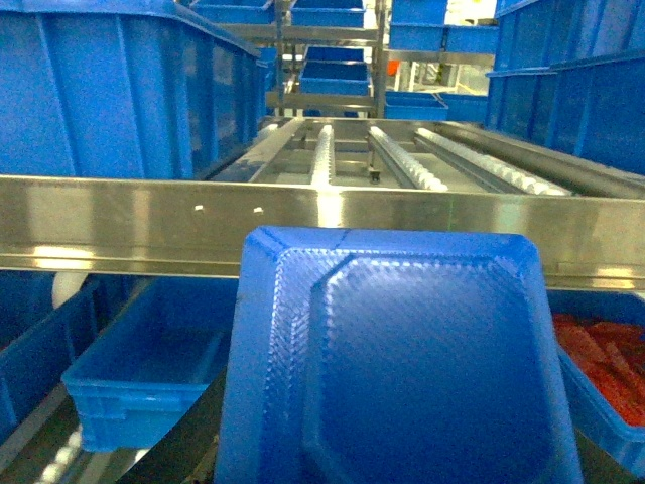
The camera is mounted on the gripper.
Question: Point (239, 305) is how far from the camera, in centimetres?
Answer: Its depth is about 6.9 centimetres.

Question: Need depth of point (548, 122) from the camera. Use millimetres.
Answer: The depth is 849 millimetres.

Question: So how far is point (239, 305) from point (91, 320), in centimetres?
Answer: That's roughly 108.5 centimetres.

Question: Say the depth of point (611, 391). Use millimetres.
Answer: Maybe 834 millimetres.

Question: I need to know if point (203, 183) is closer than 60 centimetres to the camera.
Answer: Yep

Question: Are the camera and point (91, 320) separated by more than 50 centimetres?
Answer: Yep

